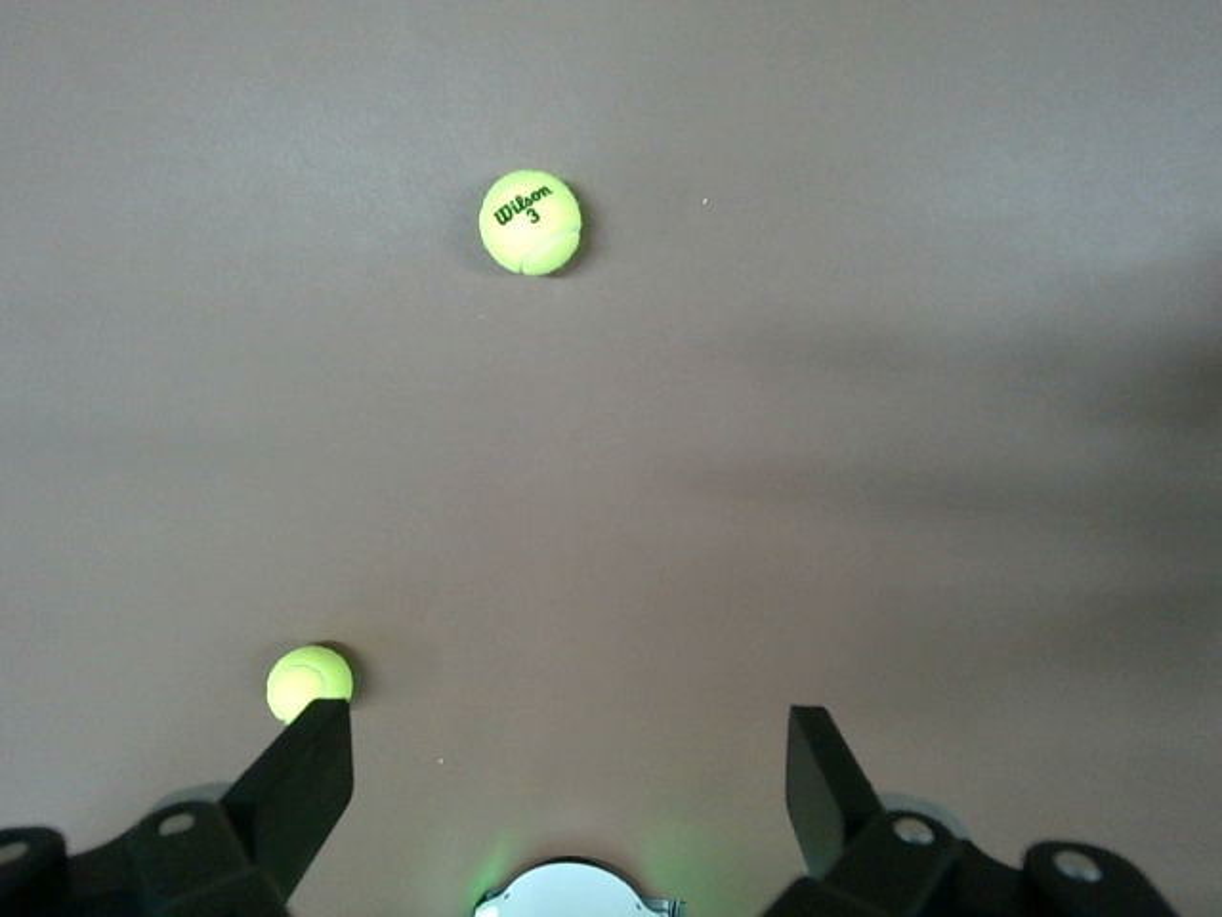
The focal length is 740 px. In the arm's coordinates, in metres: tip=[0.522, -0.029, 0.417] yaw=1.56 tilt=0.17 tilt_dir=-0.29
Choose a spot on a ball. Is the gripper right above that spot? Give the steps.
Ball: at (527, 214)
Spot straight below the gripper: (628, 412)
Gap right in the image ≈ -0.061 m
Gap up in the image ≈ 0.142 m
Image right, in the arm's axes = (cos(yaw), sin(yaw)) = (cos(1.56), sin(1.56)) = (0.011, 1.000)
Image up, in the arm's axes = (-sin(yaw), cos(yaw)) = (-1.000, 0.011)
Move = gap right * image right + gap up * image up = -0.061 * (0.011, 1.000) + 0.142 * (-1.000, 0.011) = (-0.143, -0.059) m
New position = tip + move = (0.522, -0.029) + (-0.143, -0.059) = (0.379, -0.088) m
Distance to move = sqrt((-0.143)^2 + (-0.059)^2) = 0.155 m
Lined up (within 0.02 m)? 0.155 >= 0.02, so no
